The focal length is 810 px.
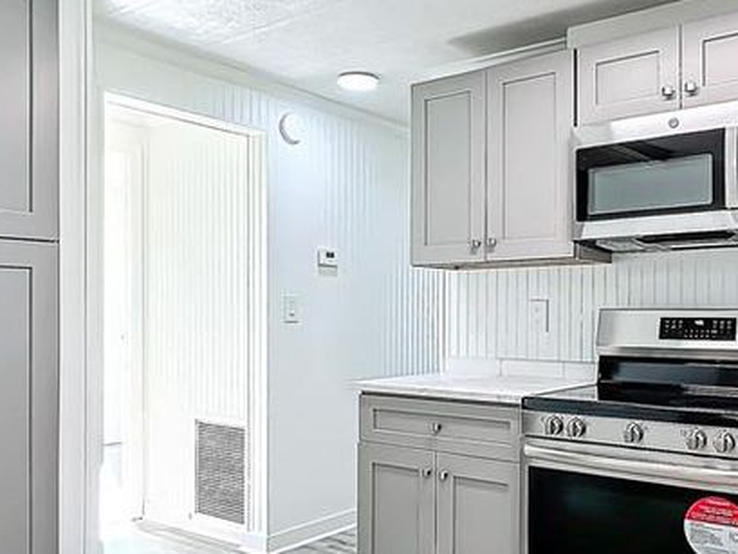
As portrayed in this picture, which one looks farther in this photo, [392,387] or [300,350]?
[300,350]

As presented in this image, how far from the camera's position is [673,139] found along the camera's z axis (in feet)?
8.58

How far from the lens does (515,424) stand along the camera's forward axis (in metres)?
2.74

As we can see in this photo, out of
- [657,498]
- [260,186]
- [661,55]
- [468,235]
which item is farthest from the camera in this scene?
[260,186]

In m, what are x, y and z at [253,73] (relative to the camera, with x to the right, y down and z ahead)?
(-0.52, -0.96, 4.04)

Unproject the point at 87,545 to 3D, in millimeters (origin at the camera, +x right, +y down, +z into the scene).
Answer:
(-888, 872, 2710)

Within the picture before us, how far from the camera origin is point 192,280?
457 cm

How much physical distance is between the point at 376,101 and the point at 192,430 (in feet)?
6.73

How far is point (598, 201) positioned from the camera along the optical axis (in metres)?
2.83

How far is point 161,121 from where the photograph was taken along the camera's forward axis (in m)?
4.82

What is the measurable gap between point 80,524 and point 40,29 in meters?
1.47

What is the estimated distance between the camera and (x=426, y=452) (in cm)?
300

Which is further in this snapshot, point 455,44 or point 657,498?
point 455,44

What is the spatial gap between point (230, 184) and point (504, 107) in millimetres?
1724

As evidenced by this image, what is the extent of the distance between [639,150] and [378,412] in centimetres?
138

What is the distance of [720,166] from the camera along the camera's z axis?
250 centimetres

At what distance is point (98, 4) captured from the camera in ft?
10.6

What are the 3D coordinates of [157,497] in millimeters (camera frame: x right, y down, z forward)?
(-1174, 1267, 4766)

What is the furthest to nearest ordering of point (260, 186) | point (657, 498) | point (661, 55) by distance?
point (260, 186)
point (661, 55)
point (657, 498)

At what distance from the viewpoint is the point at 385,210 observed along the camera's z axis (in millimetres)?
4830

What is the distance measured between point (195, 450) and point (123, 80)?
202 centimetres

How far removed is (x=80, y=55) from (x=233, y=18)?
0.83 metres

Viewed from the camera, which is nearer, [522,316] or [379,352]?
[522,316]
